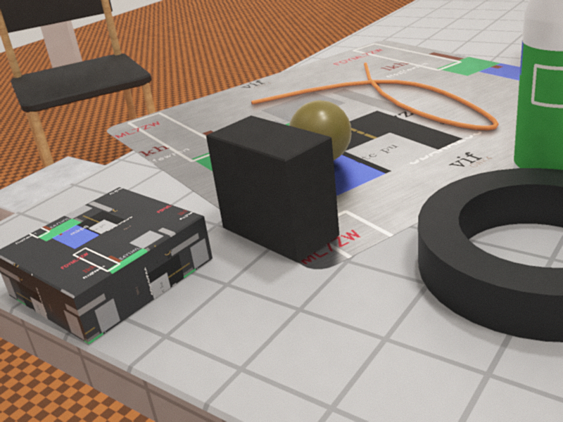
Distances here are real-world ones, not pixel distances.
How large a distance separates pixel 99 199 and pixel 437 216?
0.618 ft

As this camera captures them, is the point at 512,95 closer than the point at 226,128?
No

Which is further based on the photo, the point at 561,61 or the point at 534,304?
the point at 561,61

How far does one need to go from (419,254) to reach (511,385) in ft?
0.276

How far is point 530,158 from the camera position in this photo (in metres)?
0.355

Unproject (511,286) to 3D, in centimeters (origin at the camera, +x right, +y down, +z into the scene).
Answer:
(9.4, 3.1, 25.8)

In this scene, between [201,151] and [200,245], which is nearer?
[200,245]

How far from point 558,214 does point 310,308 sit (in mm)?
143

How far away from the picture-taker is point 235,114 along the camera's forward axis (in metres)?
0.541

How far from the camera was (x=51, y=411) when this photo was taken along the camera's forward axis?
1467 mm

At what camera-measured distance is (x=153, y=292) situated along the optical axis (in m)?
0.317

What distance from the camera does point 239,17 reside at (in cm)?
498.5

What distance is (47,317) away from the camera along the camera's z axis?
313mm

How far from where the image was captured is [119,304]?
0.302 metres

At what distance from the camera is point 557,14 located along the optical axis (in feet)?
1.026

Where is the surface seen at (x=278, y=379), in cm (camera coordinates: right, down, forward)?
(-0.1, 6.9, 26.1)

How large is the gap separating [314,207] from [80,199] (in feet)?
0.609

